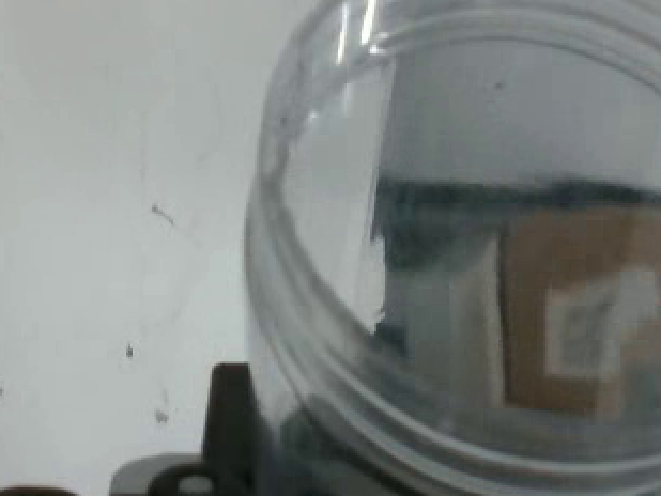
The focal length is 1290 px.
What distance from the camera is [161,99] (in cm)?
63.7

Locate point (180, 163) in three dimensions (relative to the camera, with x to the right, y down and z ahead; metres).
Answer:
(-0.076, -0.043, 0.656)

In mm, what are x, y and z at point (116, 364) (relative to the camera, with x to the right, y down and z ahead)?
(-102, 56, 611)

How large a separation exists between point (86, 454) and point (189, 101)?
0.618ft

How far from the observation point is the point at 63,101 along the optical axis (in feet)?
1.851

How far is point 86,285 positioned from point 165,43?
0.133 m

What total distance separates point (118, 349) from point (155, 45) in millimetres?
149

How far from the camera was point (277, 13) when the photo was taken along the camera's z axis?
2.442 feet

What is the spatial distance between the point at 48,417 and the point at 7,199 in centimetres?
10.1

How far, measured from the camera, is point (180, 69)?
2.139 feet

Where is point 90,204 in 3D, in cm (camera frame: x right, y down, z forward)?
(-11.0, -2.0, 58.7)

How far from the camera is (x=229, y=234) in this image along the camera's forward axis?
0.704m

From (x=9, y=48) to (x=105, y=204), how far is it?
0.096m

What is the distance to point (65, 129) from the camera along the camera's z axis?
22.31 inches

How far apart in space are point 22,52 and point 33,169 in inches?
1.96

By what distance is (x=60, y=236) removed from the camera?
0.567 m

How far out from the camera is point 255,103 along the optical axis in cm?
72.6

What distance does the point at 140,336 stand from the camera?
0.628m
